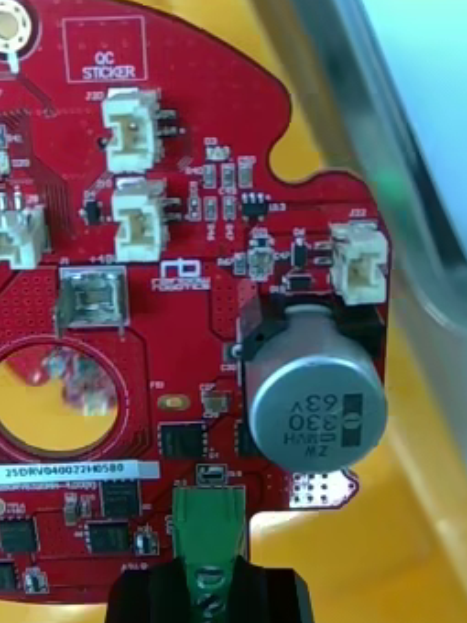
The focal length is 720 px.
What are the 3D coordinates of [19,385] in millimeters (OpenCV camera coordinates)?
(-77, 27, 261)

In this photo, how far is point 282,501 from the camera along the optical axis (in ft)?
0.401

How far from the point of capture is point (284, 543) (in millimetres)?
299

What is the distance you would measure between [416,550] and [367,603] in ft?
0.097

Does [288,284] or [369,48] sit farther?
[369,48]

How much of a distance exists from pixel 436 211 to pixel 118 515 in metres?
0.166

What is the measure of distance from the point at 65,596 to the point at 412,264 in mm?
150

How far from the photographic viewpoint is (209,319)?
0.355ft

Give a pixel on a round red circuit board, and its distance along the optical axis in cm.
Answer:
[85,288], 10.4 cm

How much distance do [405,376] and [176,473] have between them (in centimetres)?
9.7

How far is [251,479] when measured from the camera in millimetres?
120

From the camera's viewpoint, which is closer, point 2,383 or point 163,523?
point 163,523

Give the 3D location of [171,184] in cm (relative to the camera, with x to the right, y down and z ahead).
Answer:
(-0.9, -1.8, 9.9)

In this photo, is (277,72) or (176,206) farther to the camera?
(277,72)

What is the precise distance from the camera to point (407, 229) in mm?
230

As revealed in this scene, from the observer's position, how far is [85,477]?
11.8 cm

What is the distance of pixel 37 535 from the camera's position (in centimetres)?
12.2

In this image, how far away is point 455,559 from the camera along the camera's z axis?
225 mm
